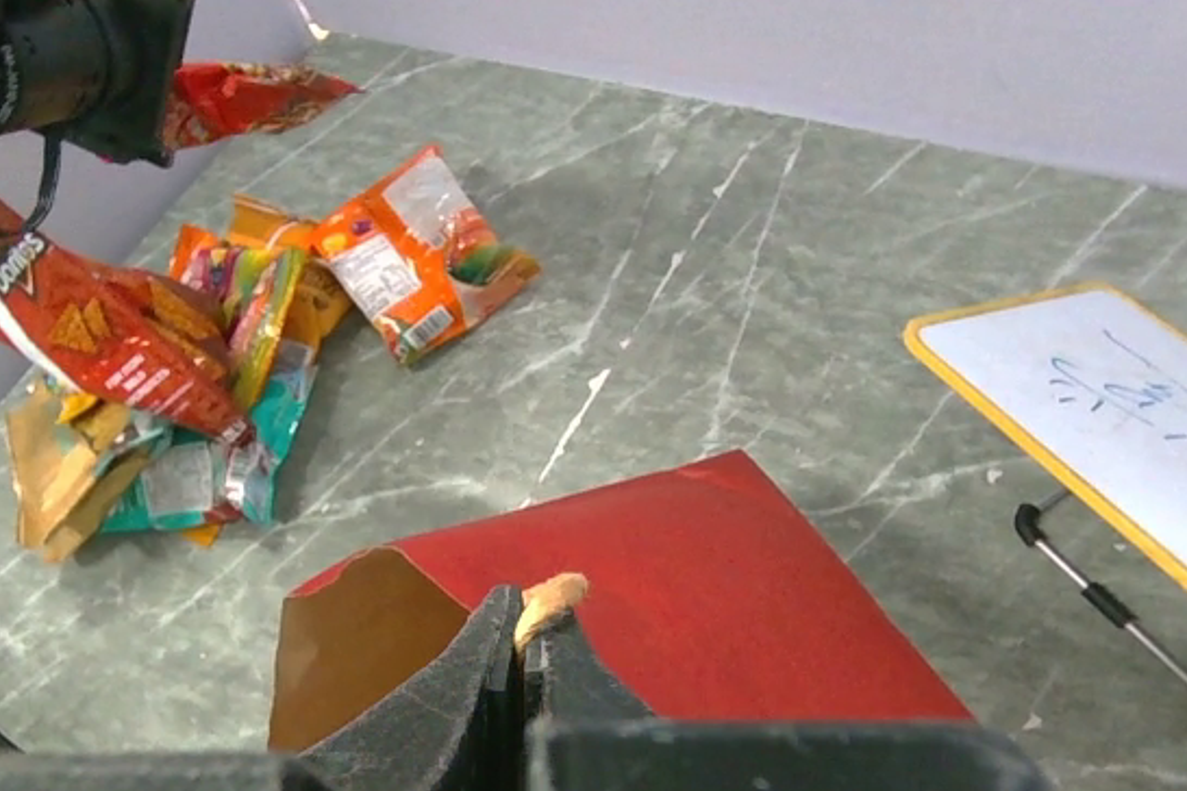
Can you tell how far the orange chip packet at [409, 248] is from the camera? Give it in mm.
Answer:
around 647 millimetres
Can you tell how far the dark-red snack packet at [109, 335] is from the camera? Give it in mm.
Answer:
around 548 millimetres
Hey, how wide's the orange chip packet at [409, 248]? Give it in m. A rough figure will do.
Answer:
around 0.12 metres
